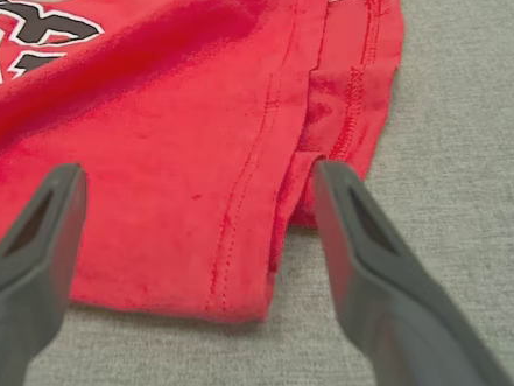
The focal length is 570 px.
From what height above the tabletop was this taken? 0.163 m
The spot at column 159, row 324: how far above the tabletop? 0.000 m
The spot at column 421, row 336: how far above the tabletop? 0.093 m
